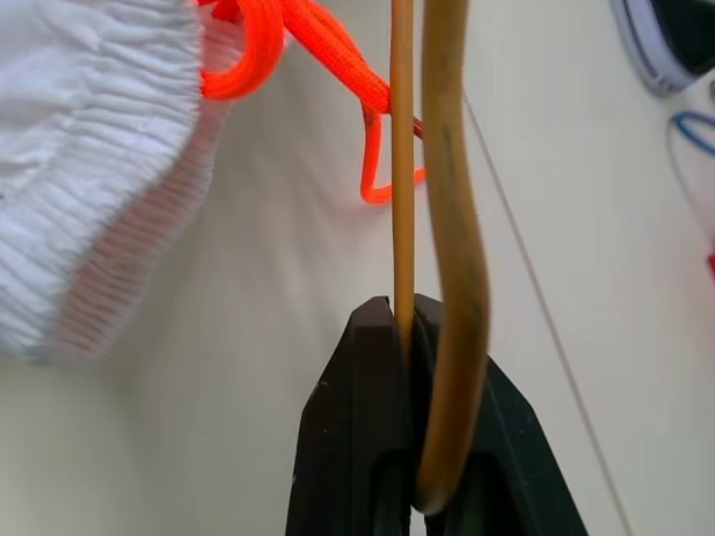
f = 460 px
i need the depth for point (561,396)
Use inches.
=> 8.9 in
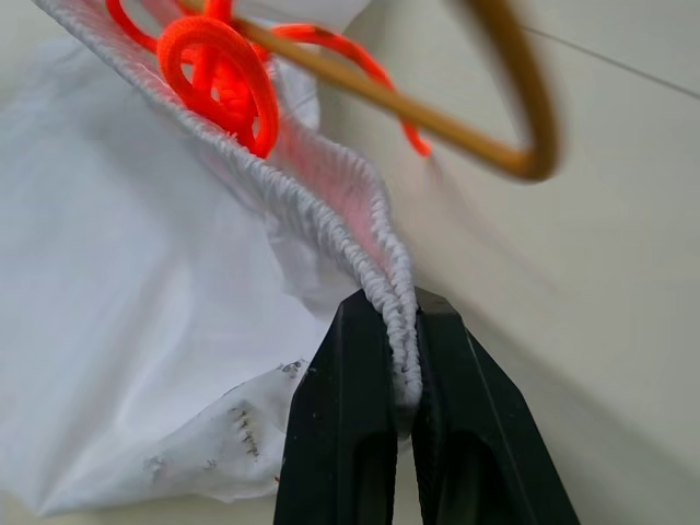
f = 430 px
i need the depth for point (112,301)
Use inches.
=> 7.0 in
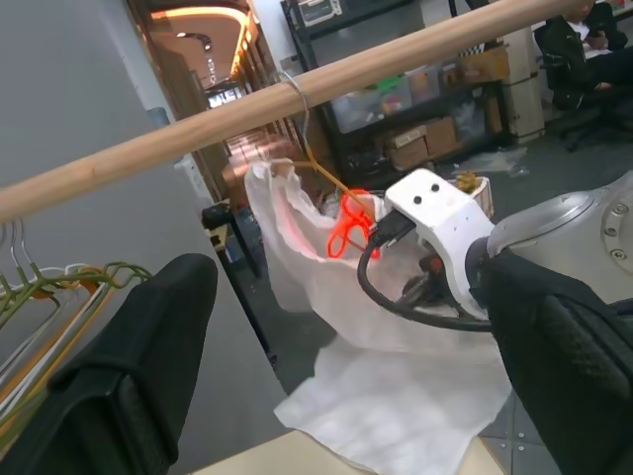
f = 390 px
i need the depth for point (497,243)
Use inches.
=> 8.9 in
